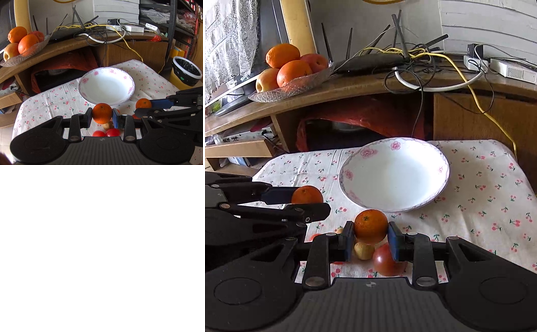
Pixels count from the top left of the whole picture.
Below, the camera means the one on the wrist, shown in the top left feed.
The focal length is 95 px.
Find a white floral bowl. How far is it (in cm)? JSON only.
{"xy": [88, 77], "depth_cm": 34.7}
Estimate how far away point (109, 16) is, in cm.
54.7
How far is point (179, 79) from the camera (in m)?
0.444
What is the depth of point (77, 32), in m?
0.373
